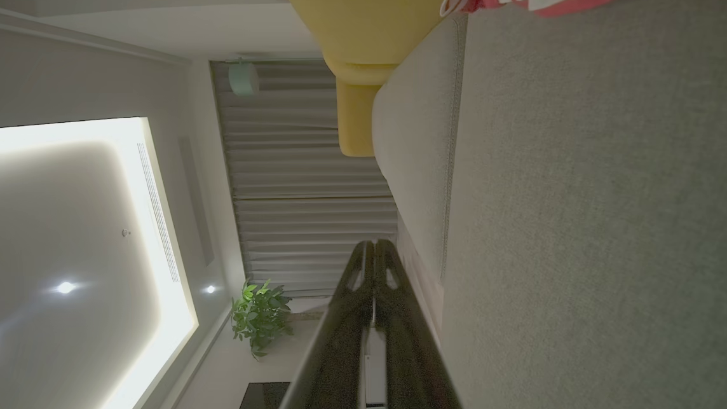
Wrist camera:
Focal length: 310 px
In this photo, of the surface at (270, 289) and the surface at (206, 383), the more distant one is the surface at (270, 289).
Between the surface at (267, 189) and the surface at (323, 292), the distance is one hundred fifty-four centimetres.
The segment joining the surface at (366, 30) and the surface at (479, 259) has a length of seventy-four centimetres.
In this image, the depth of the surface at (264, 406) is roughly two hundred fifty-nine centimetres.
